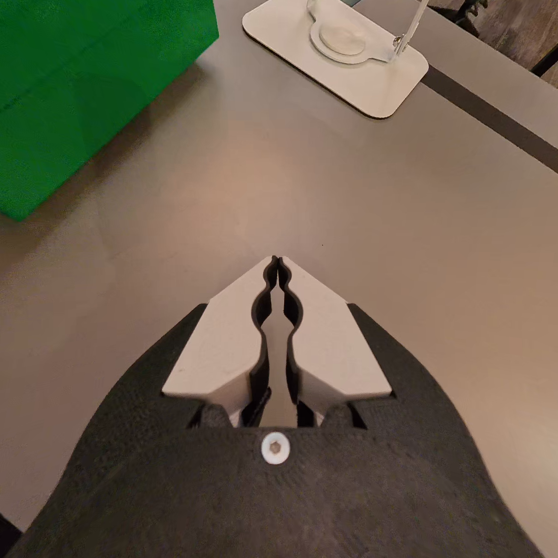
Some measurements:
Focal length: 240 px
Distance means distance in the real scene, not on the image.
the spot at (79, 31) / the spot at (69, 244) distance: 14 cm
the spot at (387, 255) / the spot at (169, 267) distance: 20 cm
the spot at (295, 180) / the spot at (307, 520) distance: 25 cm
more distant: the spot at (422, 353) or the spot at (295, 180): the spot at (295, 180)
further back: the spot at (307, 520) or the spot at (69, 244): the spot at (69, 244)
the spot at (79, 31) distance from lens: 16 cm
